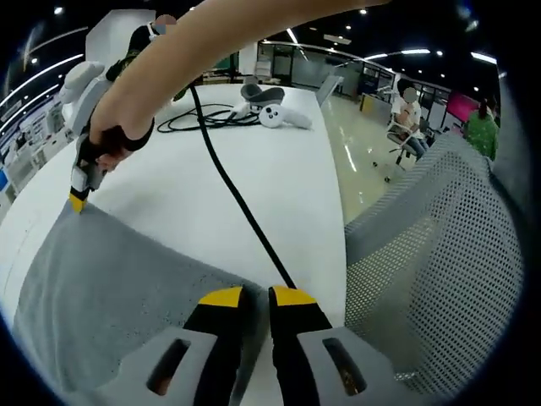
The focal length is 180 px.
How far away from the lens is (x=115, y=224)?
172 mm

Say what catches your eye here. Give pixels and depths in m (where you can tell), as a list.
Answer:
- white bench (280, 168): 0.283 m
- grey towel (101, 296)

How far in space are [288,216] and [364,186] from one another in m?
1.90

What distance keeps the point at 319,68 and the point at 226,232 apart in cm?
672.5

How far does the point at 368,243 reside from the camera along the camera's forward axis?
17.2 centimetres

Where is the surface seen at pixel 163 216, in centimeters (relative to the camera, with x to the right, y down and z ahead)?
(-12.2, 1.3, 19.1)

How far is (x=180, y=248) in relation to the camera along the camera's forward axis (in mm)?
164

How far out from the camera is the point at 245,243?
0.18m

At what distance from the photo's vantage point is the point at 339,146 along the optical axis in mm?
2420

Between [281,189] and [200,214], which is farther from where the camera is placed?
[281,189]

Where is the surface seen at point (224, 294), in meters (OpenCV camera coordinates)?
(-0.024, 0.051, 0.093)

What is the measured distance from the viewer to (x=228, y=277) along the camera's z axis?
0.15 meters

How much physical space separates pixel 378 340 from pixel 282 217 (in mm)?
172

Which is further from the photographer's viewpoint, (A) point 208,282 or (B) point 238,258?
(B) point 238,258

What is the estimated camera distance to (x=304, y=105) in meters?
0.69

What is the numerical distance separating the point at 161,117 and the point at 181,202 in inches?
20.23

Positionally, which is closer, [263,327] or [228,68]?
[263,327]

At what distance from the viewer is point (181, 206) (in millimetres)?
206
